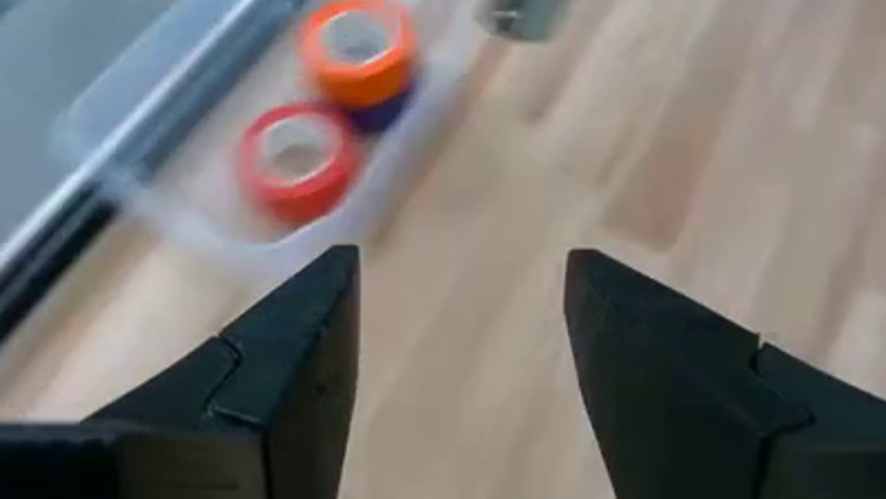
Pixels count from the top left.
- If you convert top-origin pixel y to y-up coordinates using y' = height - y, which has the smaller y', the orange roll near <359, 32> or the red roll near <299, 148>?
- The red roll
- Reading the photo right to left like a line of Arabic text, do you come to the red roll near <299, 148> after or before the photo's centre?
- After
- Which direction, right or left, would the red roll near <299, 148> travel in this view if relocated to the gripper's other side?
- Right
